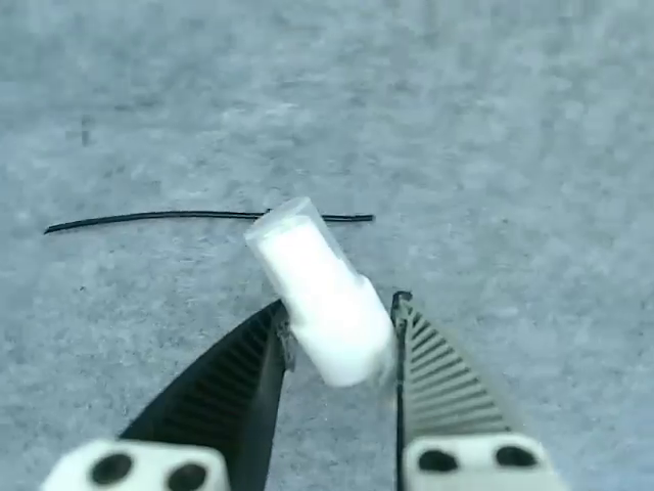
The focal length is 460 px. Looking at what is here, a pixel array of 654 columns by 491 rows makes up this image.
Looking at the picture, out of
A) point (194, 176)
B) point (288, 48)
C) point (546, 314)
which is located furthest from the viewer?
point (546, 314)

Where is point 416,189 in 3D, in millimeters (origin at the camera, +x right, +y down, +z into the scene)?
(29, -18, 150)

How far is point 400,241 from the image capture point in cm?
16.2

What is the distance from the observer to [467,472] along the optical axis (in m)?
0.07

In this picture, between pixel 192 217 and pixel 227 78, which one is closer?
pixel 227 78

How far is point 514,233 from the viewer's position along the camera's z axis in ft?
0.53

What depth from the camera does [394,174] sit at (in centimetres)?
14.7

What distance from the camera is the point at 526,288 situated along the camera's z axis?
0.17 meters

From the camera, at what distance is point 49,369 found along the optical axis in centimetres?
19.5

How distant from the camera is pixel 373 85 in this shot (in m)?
0.13

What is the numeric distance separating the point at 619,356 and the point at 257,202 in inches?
6.54

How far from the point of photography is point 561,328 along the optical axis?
0.19 m

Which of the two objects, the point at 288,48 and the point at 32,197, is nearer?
the point at 288,48

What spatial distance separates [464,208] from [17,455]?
0.804ft

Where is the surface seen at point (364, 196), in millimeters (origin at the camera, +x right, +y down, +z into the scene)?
(12, -16, 152)

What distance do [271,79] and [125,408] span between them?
0.537ft

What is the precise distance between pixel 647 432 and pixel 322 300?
0.21 meters

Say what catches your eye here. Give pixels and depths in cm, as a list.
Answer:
- grey carpet [511, 123]: 13.9 cm
